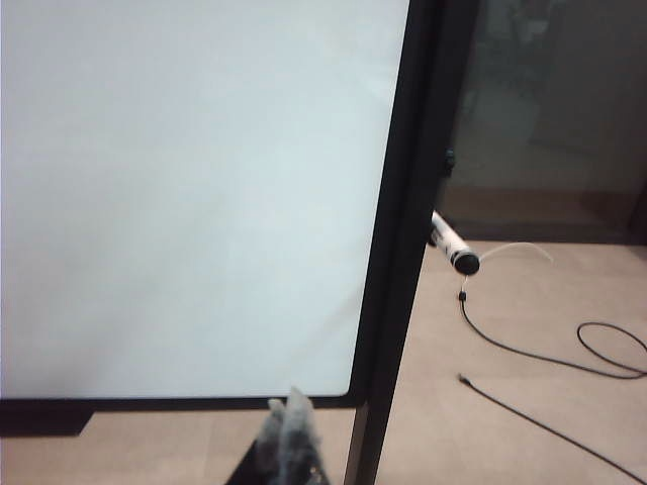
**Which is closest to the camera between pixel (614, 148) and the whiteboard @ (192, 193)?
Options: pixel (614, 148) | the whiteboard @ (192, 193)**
the whiteboard @ (192, 193)

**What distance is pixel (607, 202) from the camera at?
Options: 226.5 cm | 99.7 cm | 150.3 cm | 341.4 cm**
226.5 cm

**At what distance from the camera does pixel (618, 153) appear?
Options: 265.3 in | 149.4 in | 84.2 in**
84.2 in

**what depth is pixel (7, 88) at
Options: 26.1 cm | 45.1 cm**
26.1 cm

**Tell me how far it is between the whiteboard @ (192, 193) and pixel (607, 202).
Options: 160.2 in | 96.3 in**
96.3 in

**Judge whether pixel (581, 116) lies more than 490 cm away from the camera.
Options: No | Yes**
No

